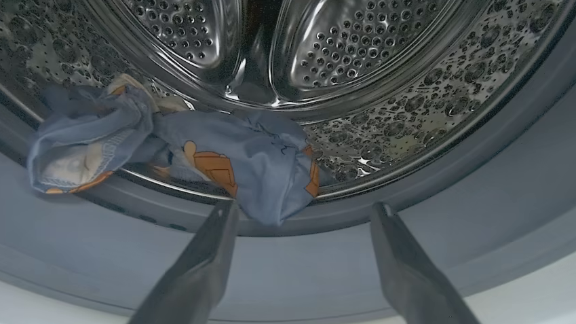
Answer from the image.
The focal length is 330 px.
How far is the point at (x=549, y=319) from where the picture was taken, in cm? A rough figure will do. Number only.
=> 15
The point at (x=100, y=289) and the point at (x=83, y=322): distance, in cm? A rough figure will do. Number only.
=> 3
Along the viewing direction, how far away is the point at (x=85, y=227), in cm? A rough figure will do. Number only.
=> 21
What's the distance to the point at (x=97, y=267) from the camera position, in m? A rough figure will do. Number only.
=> 0.20
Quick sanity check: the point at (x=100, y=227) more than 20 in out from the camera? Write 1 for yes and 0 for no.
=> 0
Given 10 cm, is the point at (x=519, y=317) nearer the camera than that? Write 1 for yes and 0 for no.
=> 0
